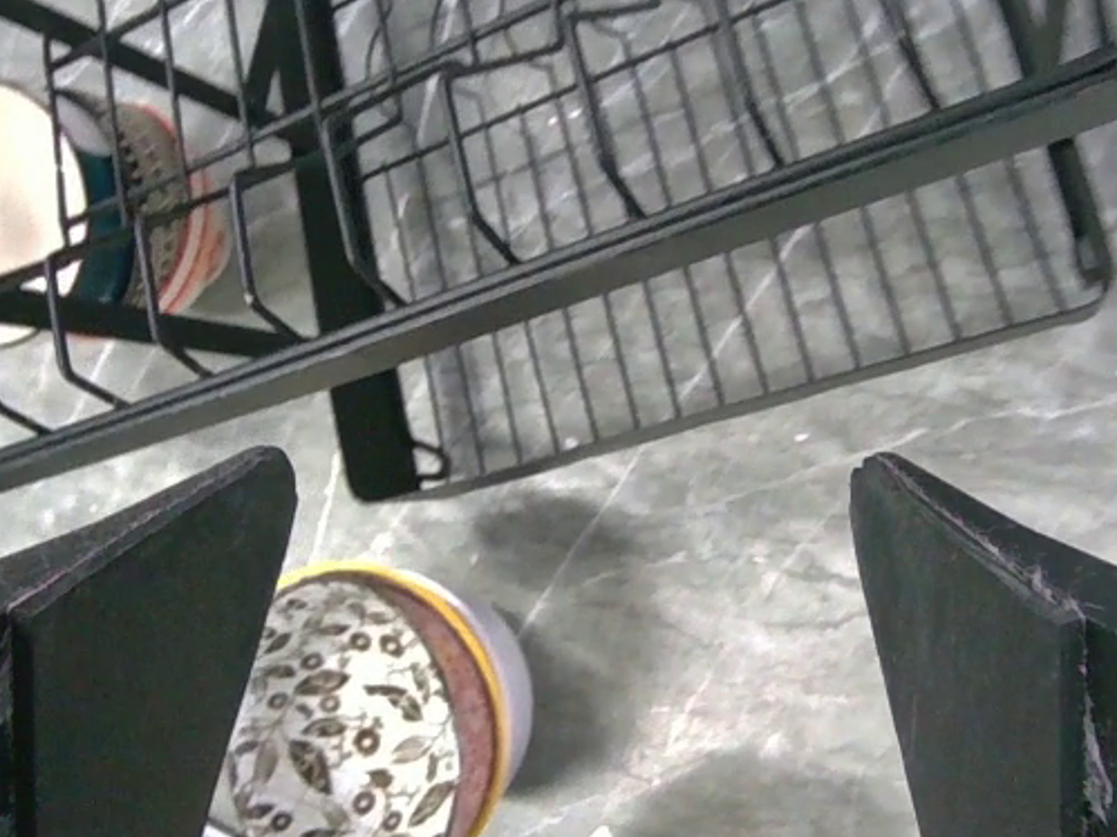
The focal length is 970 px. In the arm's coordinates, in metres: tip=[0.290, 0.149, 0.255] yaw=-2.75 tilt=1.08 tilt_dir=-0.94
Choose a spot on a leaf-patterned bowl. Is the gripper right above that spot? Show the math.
Leaf-patterned bowl: at (343, 748)
Going straight down, the gripper lands at: (858, 487)
Offset right in the picture: about -0.200 m
Offset up in the picture: about -0.105 m
Picture right, in the arm's axes = (cos(yaw), sin(yaw)) = (cos(-2.75), sin(-2.75)) = (-0.924, -0.382)
Picture up, in the arm's axes = (-sin(yaw), cos(yaw)) = (0.382, -0.924)
Move = offset right * picture right + offset up * picture up = -0.200 * (-0.924, -0.382) + (-0.105) * (0.382, -0.924) = (0.145, 0.173) m
New position = tip + move = (0.290, 0.149) + (0.145, 0.173) = (0.435, 0.322) m
Length of the move = sqrt(0.145^2 + 0.173^2) = 0.226 m
Lined up (within 0.02 m)? 0.226 >= 0.02, so no
